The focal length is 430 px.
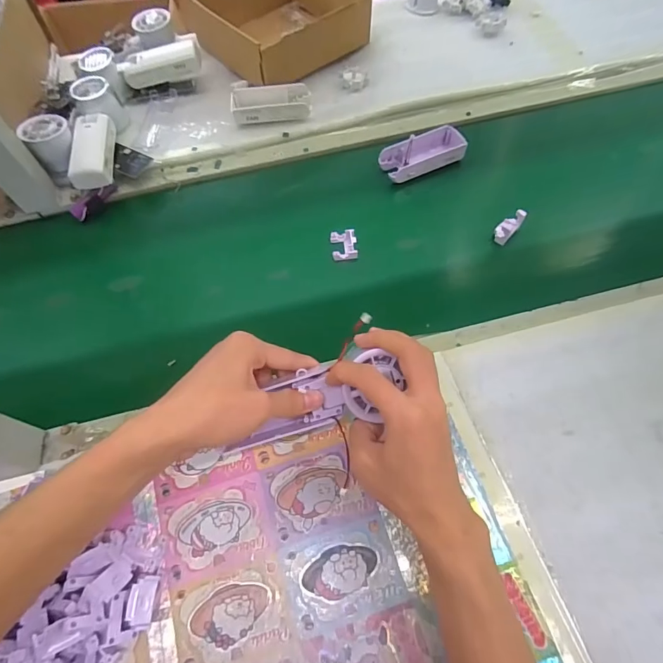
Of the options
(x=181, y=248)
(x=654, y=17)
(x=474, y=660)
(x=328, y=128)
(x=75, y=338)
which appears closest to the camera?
(x=474, y=660)

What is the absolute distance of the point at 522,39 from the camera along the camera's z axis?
66.0 centimetres

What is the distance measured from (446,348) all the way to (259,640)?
0.983 ft

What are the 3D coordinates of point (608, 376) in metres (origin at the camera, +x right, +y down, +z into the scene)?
(0.265, 0.043, 0.407)

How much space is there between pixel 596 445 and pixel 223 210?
0.490 meters

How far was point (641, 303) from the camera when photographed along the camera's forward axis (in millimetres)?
429

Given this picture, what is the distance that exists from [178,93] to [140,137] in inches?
3.82

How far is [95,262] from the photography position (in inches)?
20.73

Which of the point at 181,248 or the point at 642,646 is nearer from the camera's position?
the point at 642,646

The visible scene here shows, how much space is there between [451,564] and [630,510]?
193mm

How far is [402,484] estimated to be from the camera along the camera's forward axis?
0.283 metres

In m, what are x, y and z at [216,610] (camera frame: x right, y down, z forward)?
(-0.091, 0.221, 0.337)

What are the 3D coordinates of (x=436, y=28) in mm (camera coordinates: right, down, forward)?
(166, -481, 676)

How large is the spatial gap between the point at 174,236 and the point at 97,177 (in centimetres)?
11.5

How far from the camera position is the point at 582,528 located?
1.168 feet

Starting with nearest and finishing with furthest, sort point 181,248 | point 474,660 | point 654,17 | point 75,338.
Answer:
point 474,660
point 75,338
point 181,248
point 654,17

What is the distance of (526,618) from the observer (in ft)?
1.072

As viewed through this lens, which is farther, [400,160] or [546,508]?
[400,160]

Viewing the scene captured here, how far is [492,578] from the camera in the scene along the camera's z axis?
282 mm

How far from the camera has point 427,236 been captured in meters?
0.521

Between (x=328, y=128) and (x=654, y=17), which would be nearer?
(x=328, y=128)

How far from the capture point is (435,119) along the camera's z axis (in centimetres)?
60.4

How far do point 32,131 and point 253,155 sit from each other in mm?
269
